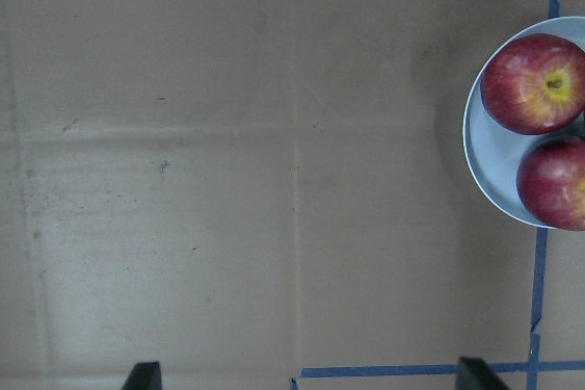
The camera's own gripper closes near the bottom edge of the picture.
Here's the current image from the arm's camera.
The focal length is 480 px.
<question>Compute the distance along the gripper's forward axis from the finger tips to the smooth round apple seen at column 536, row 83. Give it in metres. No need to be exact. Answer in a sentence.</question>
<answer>Along the gripper's pointing direction, the smooth round apple seen at column 536, row 83 lies ahead of the fingertips by 0.22 m.</answer>
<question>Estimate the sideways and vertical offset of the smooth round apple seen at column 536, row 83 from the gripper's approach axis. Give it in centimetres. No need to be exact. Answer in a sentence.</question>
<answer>Aligning the claw with the smooth round apple seen at column 536, row 83 in the gripper frame takes 19 cm right and 12 cm up.</answer>
